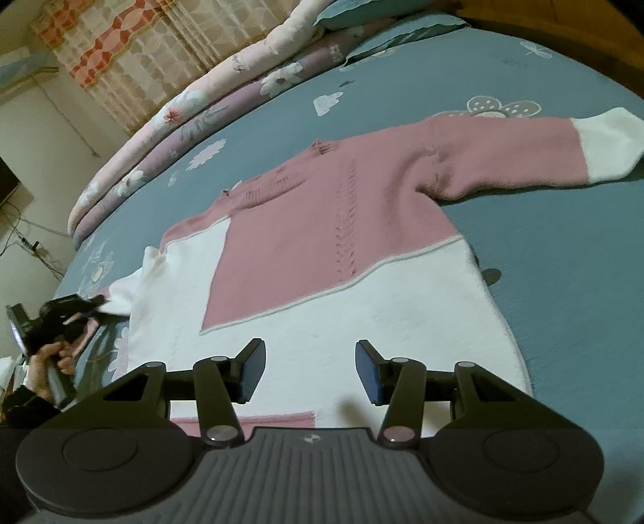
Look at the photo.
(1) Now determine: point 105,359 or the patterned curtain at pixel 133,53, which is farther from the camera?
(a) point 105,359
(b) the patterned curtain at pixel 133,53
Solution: b
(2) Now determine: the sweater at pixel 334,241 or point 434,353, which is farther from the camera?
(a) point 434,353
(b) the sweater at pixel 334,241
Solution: b
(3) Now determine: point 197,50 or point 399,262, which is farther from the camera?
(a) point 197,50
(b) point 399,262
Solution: a
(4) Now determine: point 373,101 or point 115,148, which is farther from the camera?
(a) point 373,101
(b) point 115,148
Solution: b
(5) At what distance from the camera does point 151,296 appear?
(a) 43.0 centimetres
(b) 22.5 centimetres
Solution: a
